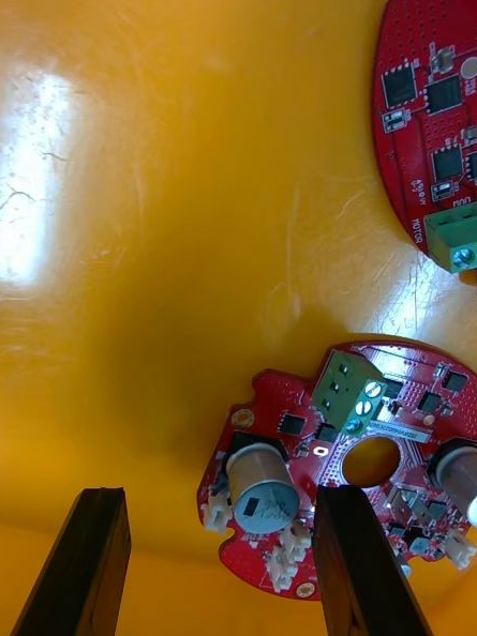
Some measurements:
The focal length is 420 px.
1. How far does the camera sit from pixel (270,485)?
10.0 cm.
2. Depth estimate for pixel (346,471), please.
13.2 cm.
3. distance camera pixel (403,478)
13.0 cm.
4. What's the distance from my viewpoint to pixel (217,188)?
8.9 cm.
5. How far off is pixel (270,485) from pixel (326,186)?
7.0 cm.
6. For this image, determine the depth of pixel (415,25).
7.6 cm.
7. how far away is pixel (326,186) from the camera in this shot
9.2 cm.
8. how far away is pixel (192,27) from the camera in this shot
7.4 cm.
